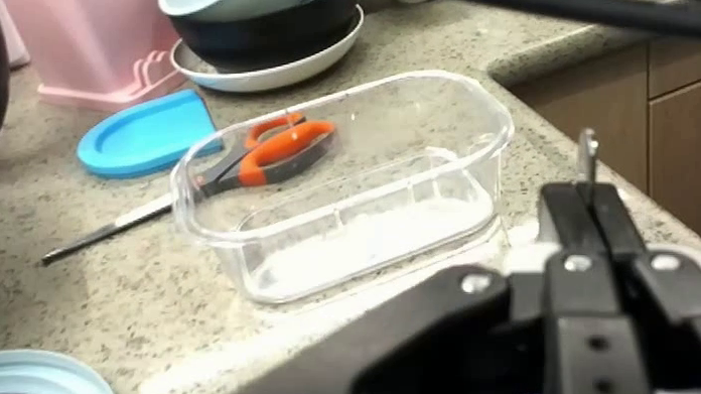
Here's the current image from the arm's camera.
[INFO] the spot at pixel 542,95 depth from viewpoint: 66.5 cm
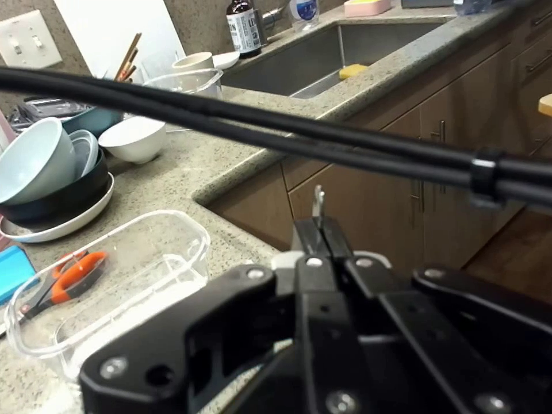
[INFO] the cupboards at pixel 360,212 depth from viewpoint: 93.8 cm
